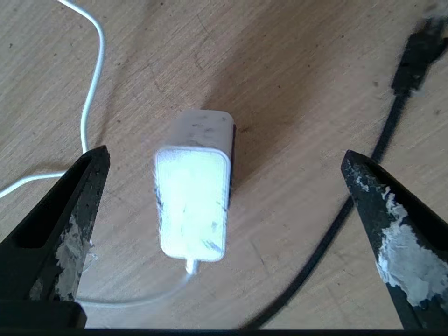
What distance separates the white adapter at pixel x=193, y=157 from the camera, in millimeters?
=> Close to 112 millimeters.
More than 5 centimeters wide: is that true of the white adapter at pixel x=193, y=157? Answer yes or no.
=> No.
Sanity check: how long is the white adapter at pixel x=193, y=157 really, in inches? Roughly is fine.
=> 3 inches end to end.
